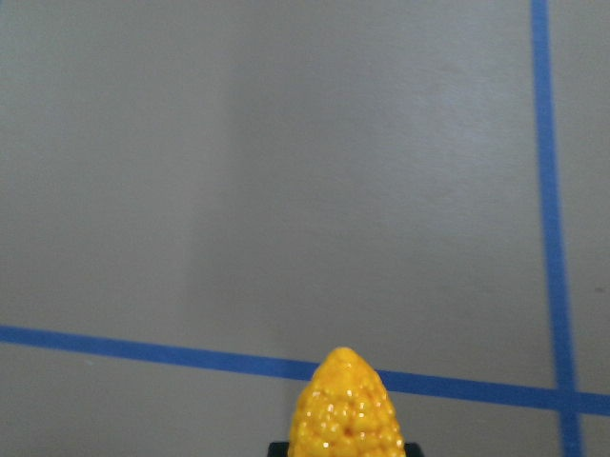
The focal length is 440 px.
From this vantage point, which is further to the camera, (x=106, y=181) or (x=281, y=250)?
(x=106, y=181)

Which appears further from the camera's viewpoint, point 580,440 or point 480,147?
point 480,147

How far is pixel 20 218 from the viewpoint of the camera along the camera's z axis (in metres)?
0.292

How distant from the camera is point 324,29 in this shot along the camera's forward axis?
0.945 ft

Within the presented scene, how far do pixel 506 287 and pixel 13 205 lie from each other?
313 mm

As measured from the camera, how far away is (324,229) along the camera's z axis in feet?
0.850

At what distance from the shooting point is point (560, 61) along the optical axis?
26.2cm

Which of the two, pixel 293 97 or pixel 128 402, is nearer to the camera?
pixel 128 402

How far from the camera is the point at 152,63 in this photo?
0.307 metres

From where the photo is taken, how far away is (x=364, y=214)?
25.6cm

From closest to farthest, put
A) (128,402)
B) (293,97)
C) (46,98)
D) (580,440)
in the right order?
(580,440)
(128,402)
(293,97)
(46,98)

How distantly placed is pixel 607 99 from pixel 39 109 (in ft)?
1.209

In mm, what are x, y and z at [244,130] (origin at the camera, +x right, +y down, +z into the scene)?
(-39, -62, 283)

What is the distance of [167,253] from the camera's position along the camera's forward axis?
27.0cm

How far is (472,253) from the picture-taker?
0.240 meters

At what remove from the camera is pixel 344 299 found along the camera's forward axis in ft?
0.808

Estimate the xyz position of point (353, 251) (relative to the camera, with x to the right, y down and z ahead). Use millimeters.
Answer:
(28, 14, 253)

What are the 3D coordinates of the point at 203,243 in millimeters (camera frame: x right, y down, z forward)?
(-62, 10, 269)

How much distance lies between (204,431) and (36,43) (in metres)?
0.303

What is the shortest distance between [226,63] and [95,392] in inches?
8.76

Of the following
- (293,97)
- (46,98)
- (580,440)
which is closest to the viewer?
(580,440)

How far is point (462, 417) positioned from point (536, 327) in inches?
2.35

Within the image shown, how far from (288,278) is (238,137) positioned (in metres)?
0.098
